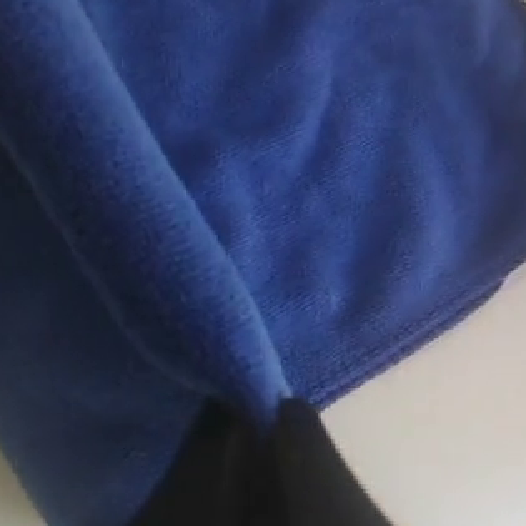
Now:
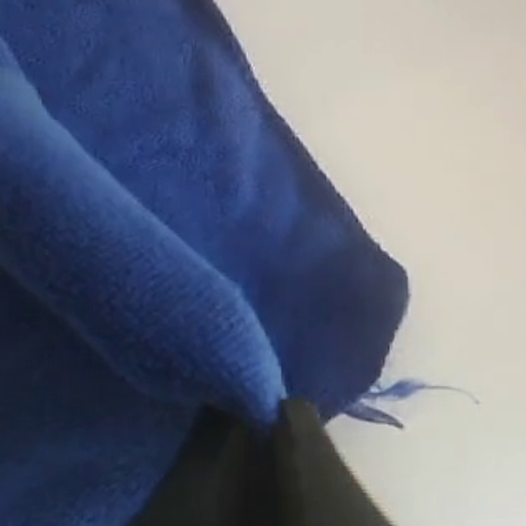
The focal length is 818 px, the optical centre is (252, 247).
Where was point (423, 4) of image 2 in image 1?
out of view
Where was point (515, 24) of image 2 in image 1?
out of view
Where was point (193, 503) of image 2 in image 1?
on the gripper
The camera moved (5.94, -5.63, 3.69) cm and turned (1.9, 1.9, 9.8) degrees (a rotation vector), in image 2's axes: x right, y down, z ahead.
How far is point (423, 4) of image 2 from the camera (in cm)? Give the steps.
In image 1: out of view, so can't triangulate
Estimated depth ≈ 31.0 cm
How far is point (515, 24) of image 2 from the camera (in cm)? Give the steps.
In image 1: out of view, so can't triangulate
Estimated depth ≈ 32.8 cm
